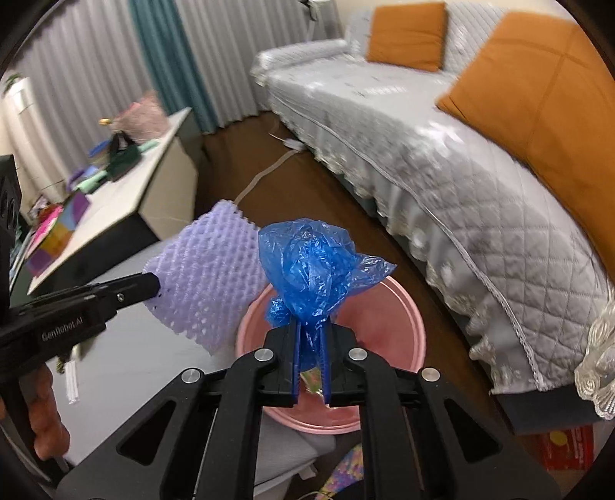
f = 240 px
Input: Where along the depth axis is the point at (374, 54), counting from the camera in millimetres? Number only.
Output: 896
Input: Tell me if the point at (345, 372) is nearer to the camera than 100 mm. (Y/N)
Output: Y.
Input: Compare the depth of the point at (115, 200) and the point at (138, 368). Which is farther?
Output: point at (115, 200)
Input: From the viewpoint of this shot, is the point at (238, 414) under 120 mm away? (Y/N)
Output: Y.
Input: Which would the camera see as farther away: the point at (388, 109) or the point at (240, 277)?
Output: point at (388, 109)
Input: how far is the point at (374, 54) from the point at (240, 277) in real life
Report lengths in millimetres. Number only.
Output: 1356
